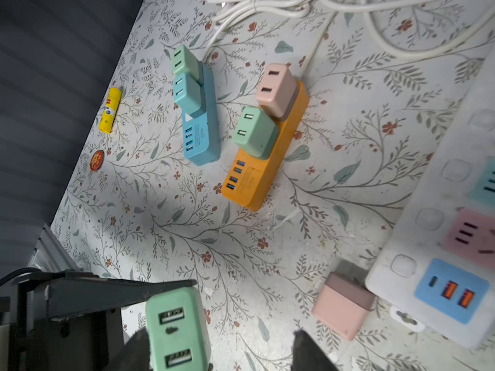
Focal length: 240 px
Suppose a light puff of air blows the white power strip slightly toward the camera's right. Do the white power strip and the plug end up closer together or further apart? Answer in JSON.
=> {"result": "further apart"}
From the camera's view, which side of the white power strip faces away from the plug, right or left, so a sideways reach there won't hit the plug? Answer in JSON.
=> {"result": "right"}
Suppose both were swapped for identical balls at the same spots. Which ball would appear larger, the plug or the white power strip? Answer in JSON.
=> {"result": "the plug"}
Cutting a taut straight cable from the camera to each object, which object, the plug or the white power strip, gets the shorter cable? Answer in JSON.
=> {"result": "the plug"}
